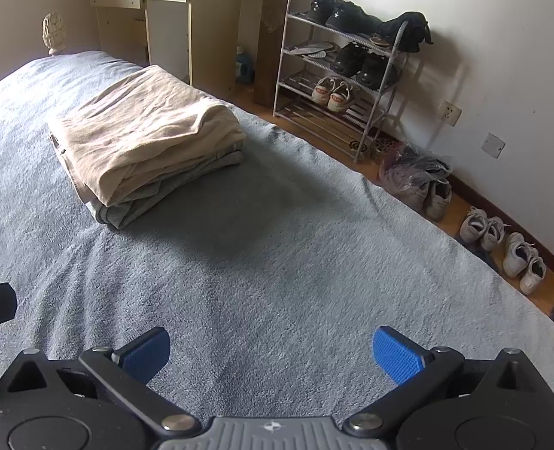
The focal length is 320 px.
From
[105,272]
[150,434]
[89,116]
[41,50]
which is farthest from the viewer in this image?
[41,50]

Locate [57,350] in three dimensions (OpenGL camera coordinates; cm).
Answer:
(-24.0, -13.0, -27.0)

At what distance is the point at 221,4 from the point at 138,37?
0.696 m

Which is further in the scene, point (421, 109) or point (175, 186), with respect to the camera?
point (421, 109)

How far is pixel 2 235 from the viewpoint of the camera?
1.115 feet

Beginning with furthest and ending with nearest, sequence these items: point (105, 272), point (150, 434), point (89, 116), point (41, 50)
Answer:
1. point (41, 50)
2. point (89, 116)
3. point (105, 272)
4. point (150, 434)

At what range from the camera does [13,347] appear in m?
0.258

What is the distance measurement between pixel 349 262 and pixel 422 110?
3.560 ft

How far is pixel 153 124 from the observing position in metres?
0.395

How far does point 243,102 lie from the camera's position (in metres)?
1.486

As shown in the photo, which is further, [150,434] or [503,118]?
[503,118]

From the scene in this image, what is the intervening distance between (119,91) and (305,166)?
1.090 feet

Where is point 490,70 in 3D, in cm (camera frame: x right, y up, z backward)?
(78.3, 59.5, -89.6)

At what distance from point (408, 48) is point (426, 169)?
1.558 feet

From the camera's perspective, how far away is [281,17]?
1.129 metres

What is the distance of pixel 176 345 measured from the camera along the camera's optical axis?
0.980 ft

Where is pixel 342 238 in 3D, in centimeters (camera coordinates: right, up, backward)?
(8.6, -1.8, -41.9)

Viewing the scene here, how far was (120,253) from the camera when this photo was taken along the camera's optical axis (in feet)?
1.164

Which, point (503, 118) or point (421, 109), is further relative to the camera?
point (421, 109)

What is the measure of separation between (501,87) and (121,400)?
1.345m

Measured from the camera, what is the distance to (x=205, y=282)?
34.7 cm

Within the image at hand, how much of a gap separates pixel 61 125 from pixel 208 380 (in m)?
0.389

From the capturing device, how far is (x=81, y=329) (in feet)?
0.954
